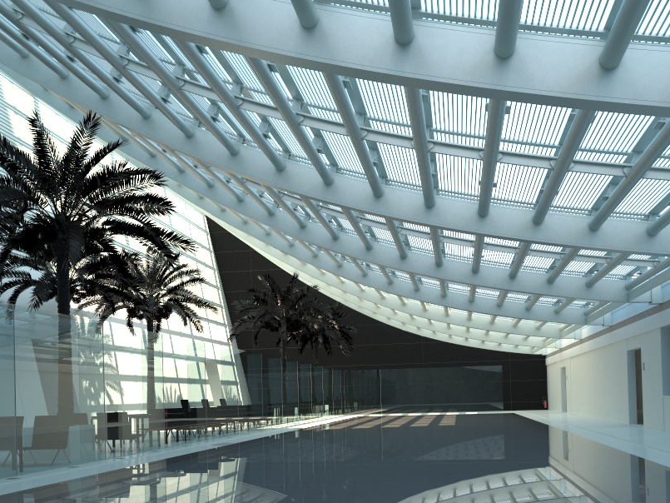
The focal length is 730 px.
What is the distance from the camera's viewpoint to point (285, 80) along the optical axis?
10385 mm

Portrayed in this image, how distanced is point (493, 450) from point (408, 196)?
202 inches

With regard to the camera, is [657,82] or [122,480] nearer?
[657,82]

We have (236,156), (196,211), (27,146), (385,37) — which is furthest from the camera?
(196,211)

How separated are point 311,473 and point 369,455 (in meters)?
3.21

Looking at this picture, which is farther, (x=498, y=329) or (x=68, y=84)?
(x=498, y=329)

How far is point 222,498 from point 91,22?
729cm

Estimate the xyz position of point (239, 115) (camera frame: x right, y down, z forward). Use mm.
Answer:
(-1423, -1977, 11375)

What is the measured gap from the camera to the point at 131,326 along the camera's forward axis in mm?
28236

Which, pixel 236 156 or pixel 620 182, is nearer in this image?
pixel 620 182

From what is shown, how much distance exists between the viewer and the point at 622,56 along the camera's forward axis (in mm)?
6822

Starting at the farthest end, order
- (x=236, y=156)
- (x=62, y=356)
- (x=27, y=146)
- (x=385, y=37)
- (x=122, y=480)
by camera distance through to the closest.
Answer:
(x=27, y=146) > (x=236, y=156) > (x=62, y=356) > (x=122, y=480) > (x=385, y=37)

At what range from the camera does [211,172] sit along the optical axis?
1805 centimetres

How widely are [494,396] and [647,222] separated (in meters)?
29.8

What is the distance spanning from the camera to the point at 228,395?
21115 millimetres

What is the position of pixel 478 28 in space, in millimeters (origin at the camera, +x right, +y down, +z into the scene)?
(1380, -2087, 7426)

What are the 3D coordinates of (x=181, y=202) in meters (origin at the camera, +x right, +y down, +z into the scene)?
(-8.86, -2.69, 43.11)

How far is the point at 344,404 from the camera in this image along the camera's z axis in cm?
4205

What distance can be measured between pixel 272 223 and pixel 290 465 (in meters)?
9.54

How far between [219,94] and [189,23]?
9.11 ft

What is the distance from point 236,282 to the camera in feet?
152

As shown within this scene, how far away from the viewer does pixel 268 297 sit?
33.1 meters

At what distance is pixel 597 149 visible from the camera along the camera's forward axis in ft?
33.2
